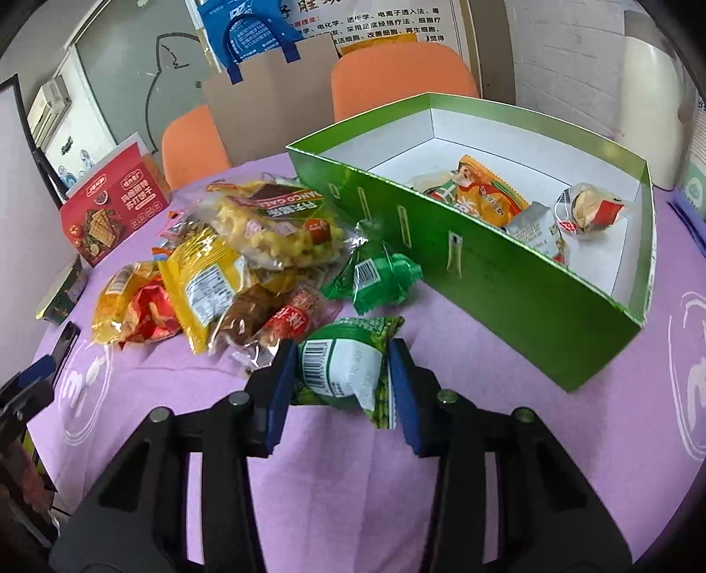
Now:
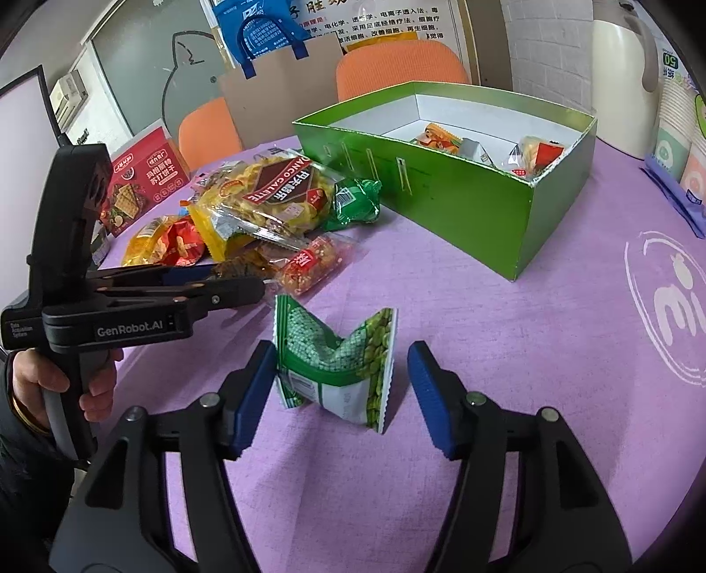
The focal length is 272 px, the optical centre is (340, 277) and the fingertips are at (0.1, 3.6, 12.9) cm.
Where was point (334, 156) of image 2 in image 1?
[343, 198]
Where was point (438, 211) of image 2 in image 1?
[493, 303]
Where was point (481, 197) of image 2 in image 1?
[566, 310]
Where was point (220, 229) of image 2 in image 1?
[198, 308]
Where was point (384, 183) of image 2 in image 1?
[415, 249]
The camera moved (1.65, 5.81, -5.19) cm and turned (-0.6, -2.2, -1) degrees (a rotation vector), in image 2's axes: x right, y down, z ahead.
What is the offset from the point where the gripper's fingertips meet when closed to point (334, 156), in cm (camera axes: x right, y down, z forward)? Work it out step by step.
Match in image 1: (343, 198)
Lens distortion: too large to triangulate
Depth by eye ≈ 24.5 cm
Right of the camera ≈ -0.6 cm
Down from the camera ≈ -11.7 cm
From the fingertips = (right, down, depth) − fingertips = (-0.6, -11.7, 24.5) − (0.1, 3.6, 12.9) = (-0.7, -15.3, 11.6) cm
Between the fingers? no
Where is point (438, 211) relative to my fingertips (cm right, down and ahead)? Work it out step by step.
Match in image 1: (493, 303)
Lens distortion: too large to triangulate
Depth by eye ≈ 16.7 cm
Right of the camera ≈ 6.4 cm
Down from the camera ≈ -4.3 cm
From the fingertips = (right, down, depth) − fingertips = (6.4, -4.3, 16.7) − (0.1, 3.6, 12.9) = (6.3, -7.9, 3.8) cm
Between the fingers? no
